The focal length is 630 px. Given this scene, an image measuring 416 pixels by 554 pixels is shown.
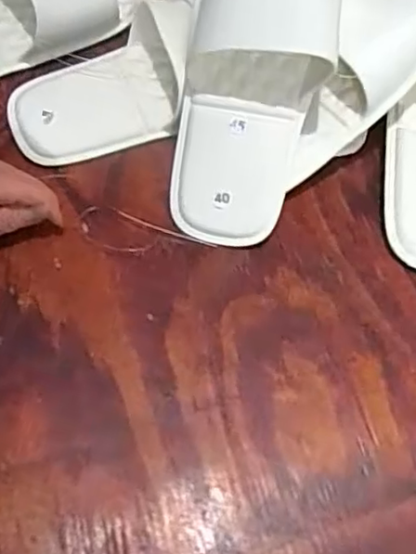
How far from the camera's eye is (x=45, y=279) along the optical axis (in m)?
0.421

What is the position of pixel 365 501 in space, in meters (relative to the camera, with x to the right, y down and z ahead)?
(0.088, 0.123, 0.372)

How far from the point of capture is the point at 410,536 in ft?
1.201

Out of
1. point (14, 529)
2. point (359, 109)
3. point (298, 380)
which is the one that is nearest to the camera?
point (14, 529)

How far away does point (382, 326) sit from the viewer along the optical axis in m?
0.419

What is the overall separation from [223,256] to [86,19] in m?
0.224

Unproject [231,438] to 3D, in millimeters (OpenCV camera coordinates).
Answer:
(14, 92, 384)

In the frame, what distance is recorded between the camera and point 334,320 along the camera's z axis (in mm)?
419

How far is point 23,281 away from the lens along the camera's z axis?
1.380ft

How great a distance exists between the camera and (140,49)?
1.571 feet

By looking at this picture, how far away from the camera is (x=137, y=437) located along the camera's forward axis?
38.1cm

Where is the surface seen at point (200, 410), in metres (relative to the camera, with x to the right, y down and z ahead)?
(-0.005, 0.078, 0.390)

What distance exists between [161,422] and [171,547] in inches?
2.53

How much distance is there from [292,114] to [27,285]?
0.694 feet

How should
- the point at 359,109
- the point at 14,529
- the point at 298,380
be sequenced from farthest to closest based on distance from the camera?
the point at 359,109, the point at 298,380, the point at 14,529

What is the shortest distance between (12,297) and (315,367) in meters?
0.199

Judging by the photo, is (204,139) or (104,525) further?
(204,139)

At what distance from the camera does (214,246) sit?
43.8 centimetres

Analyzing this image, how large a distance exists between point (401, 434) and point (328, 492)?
0.057 m

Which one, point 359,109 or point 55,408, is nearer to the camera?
point 55,408

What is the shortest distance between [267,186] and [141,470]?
0.637 ft

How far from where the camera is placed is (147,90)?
0.475 metres

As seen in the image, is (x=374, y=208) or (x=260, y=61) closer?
(x=260, y=61)
